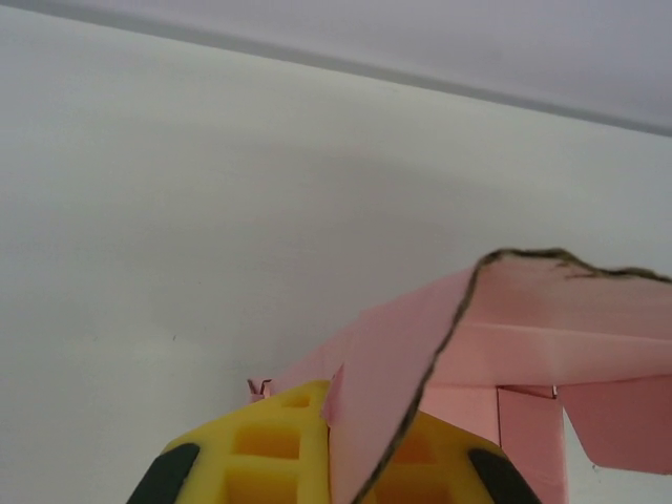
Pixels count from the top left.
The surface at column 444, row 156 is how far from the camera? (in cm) 37.2 cm, roughly.
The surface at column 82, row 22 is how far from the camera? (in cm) 33.7 cm, roughly.
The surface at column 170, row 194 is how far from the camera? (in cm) 28.2 cm, roughly.
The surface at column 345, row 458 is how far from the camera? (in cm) 6.0 cm, roughly.
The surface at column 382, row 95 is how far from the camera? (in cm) 39.1 cm, roughly.
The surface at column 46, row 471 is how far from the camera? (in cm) 19.4 cm, roughly.
